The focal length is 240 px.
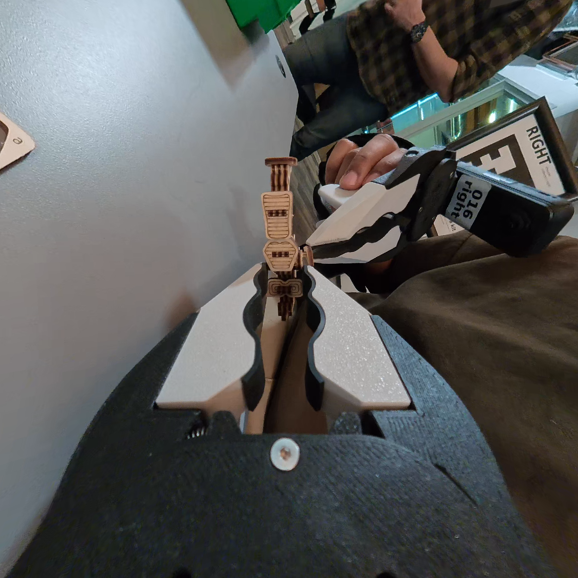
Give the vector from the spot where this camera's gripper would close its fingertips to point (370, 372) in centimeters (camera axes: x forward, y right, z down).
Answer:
(-8.1, 2.4, 3.9)

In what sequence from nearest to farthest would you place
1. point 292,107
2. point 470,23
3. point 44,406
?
point 44,406 → point 292,107 → point 470,23

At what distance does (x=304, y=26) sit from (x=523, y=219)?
5.868ft

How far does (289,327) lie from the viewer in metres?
0.305

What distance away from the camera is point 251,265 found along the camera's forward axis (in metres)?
0.190

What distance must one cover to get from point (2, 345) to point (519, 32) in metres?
1.342

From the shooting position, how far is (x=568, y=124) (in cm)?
223.3

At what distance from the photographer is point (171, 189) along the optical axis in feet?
0.449

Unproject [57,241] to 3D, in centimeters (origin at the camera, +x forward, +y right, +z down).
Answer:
(8.4, -8.1, -1.6)

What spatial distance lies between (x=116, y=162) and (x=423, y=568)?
160 millimetres

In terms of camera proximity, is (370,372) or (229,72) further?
(229,72)

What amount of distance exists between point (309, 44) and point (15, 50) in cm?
128.9

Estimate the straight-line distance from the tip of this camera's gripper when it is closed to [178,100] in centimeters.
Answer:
13.4

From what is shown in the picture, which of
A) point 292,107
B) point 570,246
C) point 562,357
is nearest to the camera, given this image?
point 562,357

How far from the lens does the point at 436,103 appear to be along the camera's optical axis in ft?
14.952

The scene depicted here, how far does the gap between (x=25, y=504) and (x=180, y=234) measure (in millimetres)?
112

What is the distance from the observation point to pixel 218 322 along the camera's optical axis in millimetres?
90

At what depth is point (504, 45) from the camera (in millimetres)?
783

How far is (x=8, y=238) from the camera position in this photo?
74mm

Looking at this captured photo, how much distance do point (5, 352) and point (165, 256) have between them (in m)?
0.066

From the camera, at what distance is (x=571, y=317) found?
236mm

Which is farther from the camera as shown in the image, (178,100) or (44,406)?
(178,100)

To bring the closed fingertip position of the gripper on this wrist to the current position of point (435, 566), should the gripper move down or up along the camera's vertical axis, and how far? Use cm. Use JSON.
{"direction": "down", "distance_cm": 5.7}

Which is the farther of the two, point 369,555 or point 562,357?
point 562,357

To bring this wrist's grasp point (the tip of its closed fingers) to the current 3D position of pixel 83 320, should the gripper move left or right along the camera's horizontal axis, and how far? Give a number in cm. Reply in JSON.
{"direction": "left", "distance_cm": 7.2}

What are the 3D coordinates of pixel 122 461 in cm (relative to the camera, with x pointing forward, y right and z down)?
(5.2, -3.6, 3.7)

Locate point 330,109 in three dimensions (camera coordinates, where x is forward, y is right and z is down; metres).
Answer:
(1.073, 0.184, -0.793)
